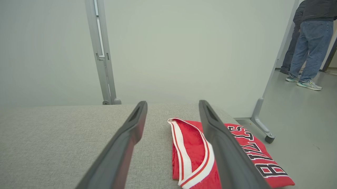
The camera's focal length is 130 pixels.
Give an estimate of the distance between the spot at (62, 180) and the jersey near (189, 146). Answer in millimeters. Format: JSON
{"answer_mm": 235}

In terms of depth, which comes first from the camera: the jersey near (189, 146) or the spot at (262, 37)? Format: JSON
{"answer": "jersey near (189, 146)"}

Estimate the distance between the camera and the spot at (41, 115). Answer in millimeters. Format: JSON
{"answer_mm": 374}

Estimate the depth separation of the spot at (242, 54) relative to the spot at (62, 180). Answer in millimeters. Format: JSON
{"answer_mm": 552}

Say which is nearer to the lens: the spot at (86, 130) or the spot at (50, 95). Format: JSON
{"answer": "spot at (86, 130)"}

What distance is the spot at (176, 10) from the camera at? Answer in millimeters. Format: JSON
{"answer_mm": 627}

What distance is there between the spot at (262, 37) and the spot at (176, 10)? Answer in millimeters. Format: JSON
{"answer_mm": 516}

